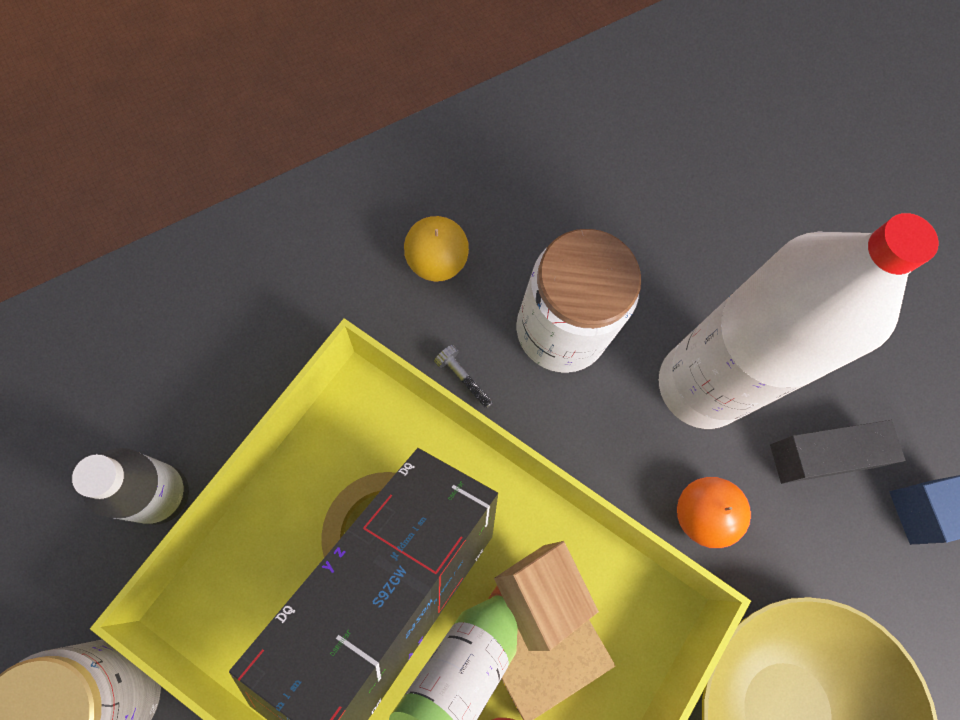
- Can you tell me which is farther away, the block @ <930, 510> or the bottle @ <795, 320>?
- the block
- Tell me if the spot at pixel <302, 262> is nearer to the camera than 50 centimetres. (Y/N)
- N
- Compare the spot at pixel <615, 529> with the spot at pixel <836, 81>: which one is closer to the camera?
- the spot at pixel <615, 529>
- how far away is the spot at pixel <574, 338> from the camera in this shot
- ~57.7 centimetres
